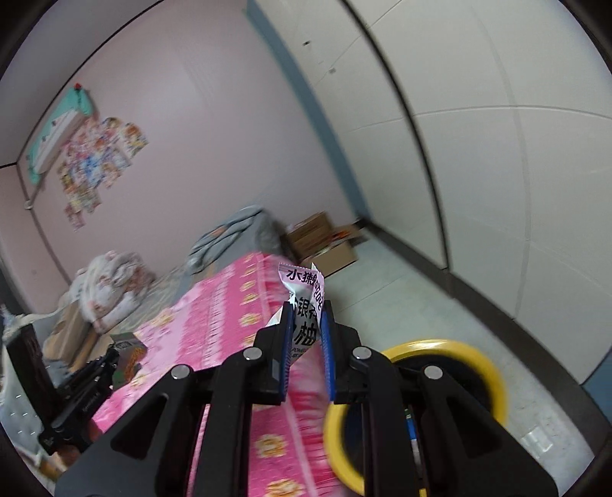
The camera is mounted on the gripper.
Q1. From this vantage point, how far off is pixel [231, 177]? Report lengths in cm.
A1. About 165 cm.

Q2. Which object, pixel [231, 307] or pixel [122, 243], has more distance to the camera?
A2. Pixel [122, 243] is deeper.

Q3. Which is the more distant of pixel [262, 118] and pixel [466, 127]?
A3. Farther: pixel [262, 118]

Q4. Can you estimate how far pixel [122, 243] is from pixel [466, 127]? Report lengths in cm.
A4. About 240 cm, straight-line.

